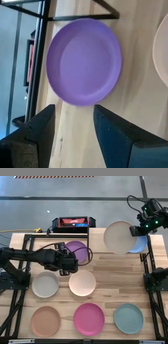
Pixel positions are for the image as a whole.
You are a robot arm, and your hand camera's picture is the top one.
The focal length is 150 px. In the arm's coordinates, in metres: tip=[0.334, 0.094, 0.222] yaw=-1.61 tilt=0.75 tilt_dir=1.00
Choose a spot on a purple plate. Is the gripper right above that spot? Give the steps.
Purple plate: at (84, 60)
Spot straight below the gripper: (144, 95)
Error right in the picture: about -0.125 m
Error up in the picture: about 0.078 m
Picture right, in the arm's axes = (cos(yaw), sin(yaw)) = (cos(-1.61), sin(-1.61)) = (-0.039, -0.999)
Picture up, in the arm's axes = (-sin(yaw), cos(yaw)) = (0.999, -0.039)
Move = error right * picture right + error up * picture up = -0.125 * (-0.039, -0.999) + 0.078 * (0.999, -0.039) = (0.083, 0.122) m
New position = tip + move = (0.334, 0.094) + (0.083, 0.122) = (0.417, 0.216) m
Distance to move = sqrt(0.083^2 + 0.122^2) = 0.148 m
Lined up (within 0.02 m)? 0.148 >= 0.02, so no
